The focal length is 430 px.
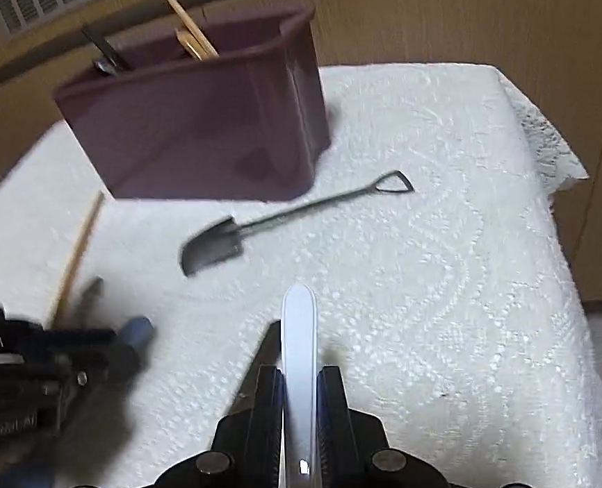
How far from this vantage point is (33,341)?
171 mm

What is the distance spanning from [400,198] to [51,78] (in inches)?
20.08

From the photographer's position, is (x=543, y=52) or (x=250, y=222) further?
(x=543, y=52)

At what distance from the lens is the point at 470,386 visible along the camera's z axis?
16.5 cm

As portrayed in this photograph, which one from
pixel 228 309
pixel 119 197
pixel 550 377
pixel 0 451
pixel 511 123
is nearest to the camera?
pixel 0 451

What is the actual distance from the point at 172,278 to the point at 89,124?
13.3 centimetres

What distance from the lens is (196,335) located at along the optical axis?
0.218m

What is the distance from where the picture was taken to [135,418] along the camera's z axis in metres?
0.189

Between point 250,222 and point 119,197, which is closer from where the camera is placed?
point 250,222

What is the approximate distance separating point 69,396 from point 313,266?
142 mm

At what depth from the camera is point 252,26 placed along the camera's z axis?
0.267m

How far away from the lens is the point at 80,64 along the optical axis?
1.546 ft

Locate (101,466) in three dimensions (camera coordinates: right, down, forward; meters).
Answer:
(-0.098, 0.107, 0.172)

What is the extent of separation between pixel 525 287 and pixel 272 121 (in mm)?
164

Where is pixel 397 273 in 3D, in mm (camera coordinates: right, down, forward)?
(50, 15, 218)

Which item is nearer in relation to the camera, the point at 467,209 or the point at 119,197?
the point at 467,209

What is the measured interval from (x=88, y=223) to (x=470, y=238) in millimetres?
284

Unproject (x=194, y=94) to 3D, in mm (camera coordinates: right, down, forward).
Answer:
(-61, -87, 232)

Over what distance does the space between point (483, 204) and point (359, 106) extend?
156 millimetres

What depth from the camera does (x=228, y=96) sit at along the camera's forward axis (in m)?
0.229

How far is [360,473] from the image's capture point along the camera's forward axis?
0.076m

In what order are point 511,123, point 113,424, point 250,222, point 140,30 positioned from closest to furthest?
point 113,424 → point 250,222 → point 511,123 → point 140,30

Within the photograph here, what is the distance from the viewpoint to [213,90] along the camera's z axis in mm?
228
